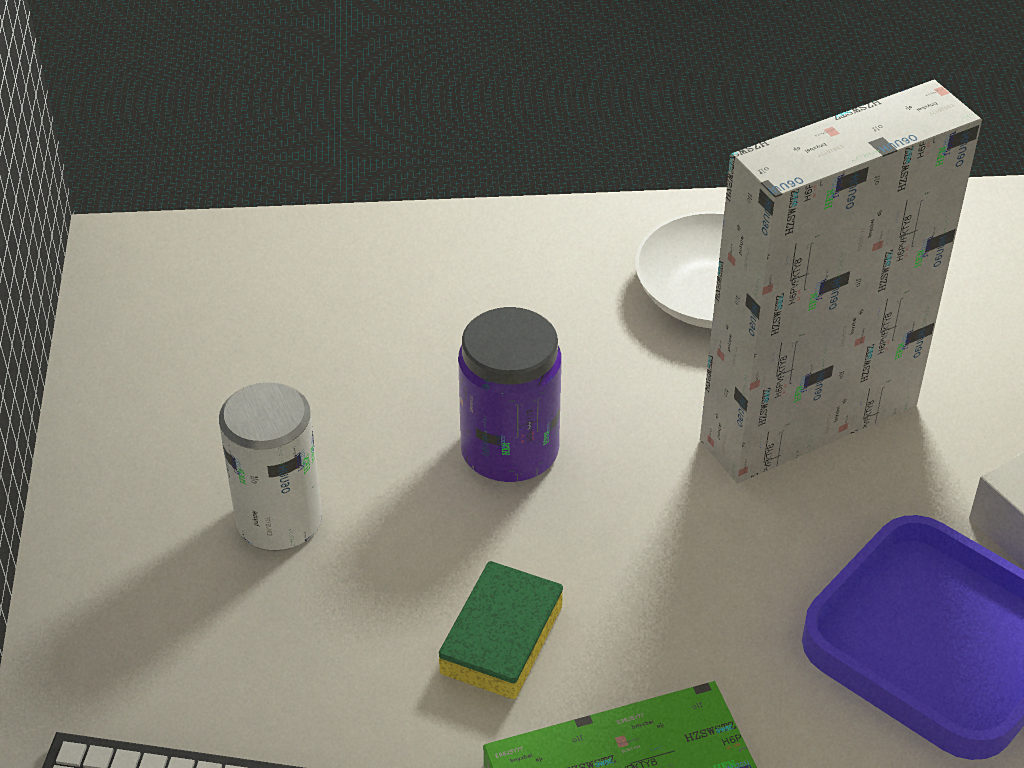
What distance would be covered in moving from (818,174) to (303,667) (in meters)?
0.501

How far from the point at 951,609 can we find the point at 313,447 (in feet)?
1.583

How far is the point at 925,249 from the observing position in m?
1.359

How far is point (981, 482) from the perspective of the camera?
137.9 cm

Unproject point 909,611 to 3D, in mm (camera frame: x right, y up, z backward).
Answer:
(291, -167, -1348)

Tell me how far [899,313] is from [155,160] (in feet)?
6.238

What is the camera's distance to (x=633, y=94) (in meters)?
3.176

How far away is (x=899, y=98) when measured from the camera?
1306mm

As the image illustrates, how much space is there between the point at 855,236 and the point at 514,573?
13.57 inches

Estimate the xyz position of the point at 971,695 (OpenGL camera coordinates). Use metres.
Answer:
(0.324, -0.219, -1.296)

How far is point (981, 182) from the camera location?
169.7cm

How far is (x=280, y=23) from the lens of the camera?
332.4 cm

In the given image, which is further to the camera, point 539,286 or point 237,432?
point 539,286

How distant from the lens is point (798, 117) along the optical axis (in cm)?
313.1

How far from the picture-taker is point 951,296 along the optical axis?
62.55 inches

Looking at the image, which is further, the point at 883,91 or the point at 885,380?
the point at 883,91
